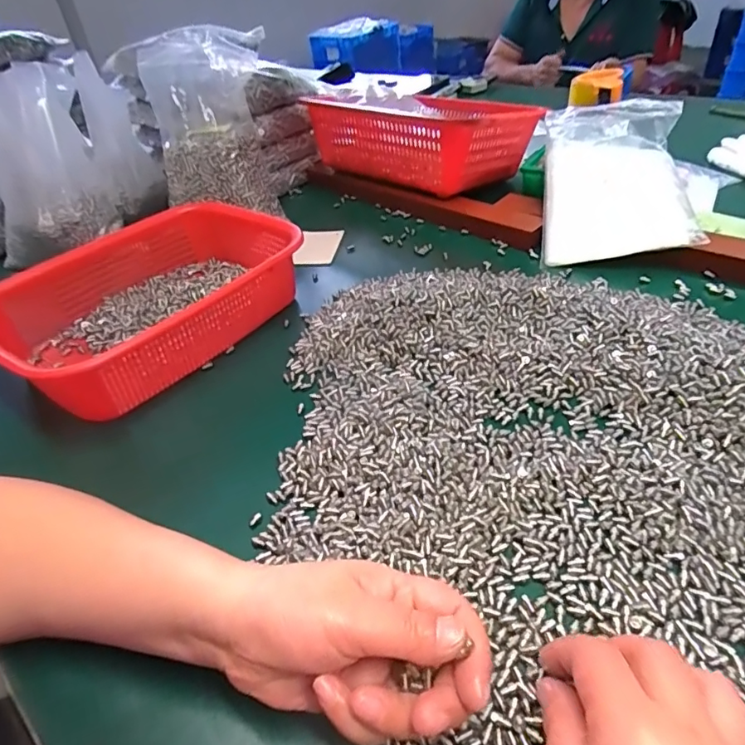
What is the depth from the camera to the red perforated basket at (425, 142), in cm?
73.3
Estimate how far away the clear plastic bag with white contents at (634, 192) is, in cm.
57.1
